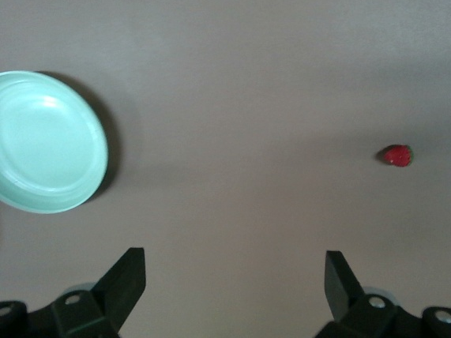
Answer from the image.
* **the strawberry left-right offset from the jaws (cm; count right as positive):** 20.1
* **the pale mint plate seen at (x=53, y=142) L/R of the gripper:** left
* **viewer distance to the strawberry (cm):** 40.9
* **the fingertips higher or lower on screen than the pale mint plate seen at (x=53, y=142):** lower
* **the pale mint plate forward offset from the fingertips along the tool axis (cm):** 26.9
